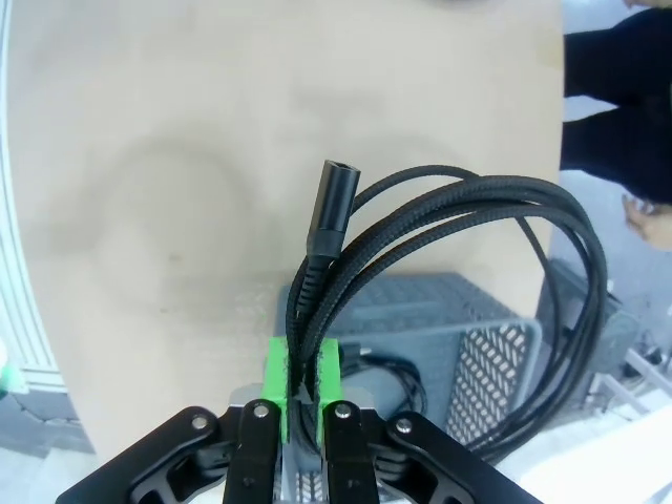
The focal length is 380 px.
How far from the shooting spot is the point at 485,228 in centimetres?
37.7

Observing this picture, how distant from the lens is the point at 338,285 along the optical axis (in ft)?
0.428

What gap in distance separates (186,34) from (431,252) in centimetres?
31.5

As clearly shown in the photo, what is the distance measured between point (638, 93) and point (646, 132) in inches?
3.20

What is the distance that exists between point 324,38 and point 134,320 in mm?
335

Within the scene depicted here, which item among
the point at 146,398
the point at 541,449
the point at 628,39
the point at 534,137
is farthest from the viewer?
the point at 541,449

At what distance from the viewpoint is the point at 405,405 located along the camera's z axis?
0.439 metres

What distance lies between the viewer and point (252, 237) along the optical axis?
350 millimetres

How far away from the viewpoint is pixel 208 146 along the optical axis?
316mm

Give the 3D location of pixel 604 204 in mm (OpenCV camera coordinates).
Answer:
(1192, -249, 1386)

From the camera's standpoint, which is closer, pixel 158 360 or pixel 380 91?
pixel 380 91

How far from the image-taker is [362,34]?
0.977ft

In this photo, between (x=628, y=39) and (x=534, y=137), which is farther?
(x=628, y=39)

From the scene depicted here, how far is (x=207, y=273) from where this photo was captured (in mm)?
356

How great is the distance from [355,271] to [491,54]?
1.026 feet

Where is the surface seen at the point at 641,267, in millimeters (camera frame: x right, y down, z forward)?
(1600, 36, 1542)

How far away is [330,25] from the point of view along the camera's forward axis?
0.292m

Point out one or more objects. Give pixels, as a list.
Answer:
- held cable (473, 221)
